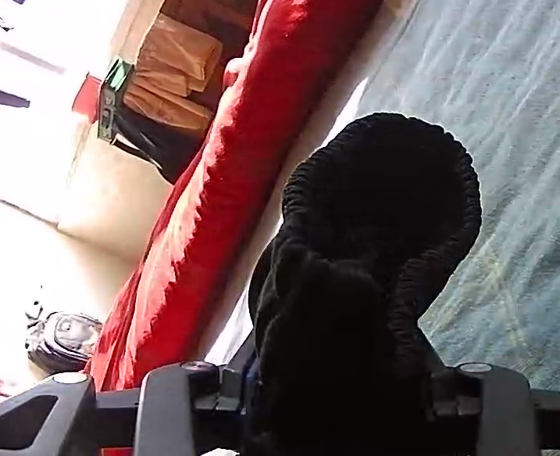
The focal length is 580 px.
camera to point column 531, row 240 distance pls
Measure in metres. About 0.226 metres.
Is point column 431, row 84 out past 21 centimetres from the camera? yes
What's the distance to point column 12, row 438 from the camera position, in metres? Its depth is about 0.077 metres.
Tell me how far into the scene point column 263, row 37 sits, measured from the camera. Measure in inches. That's 28.7 inches.
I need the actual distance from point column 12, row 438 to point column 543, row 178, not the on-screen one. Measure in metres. 0.225 metres or so.
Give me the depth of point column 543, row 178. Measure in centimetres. Roughly 23.4 centimetres from the viewpoint.
